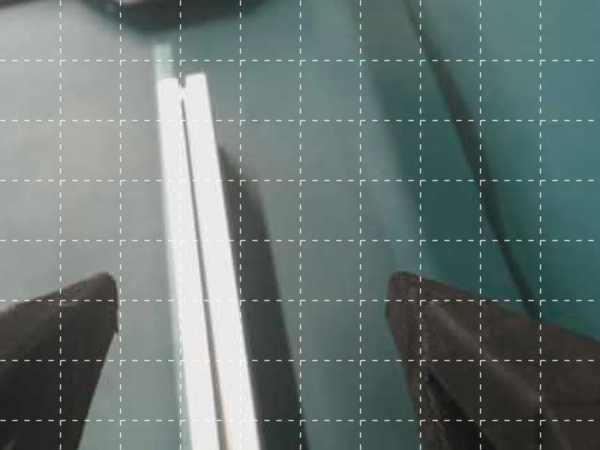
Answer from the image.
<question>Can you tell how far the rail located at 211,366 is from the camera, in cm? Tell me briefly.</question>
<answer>44.0 centimetres or so.</answer>
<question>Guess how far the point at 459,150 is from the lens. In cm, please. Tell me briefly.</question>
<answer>The point at 459,150 sits about 56.5 centimetres away.</answer>
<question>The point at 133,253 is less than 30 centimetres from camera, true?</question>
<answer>no</answer>
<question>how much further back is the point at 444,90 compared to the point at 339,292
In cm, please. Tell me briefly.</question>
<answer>It's 9.8 centimetres farther away.</answer>
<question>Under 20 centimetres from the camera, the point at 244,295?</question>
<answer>no</answer>
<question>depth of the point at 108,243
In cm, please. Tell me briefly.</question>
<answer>About 54.3 centimetres from the camera.</answer>
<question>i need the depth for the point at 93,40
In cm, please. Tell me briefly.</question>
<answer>I'd say 67.4 centimetres.</answer>
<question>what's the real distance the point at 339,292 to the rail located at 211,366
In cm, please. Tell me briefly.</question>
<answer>Straight line: 9.5 centimetres.</answer>
